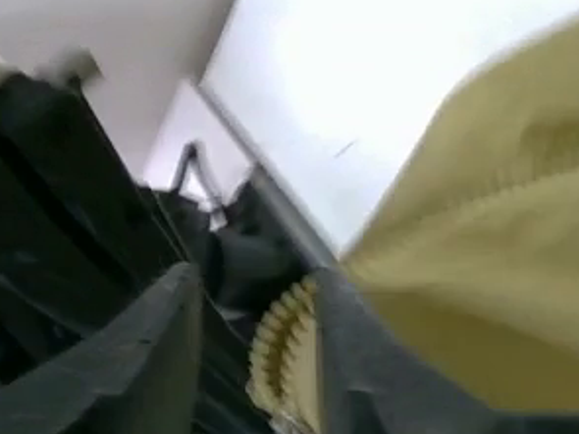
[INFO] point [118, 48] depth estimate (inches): 30.0
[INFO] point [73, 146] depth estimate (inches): 8.1
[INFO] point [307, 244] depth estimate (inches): 22.1
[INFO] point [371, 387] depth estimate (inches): 3.4
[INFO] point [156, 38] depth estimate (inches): 30.3
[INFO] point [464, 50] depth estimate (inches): 18.6
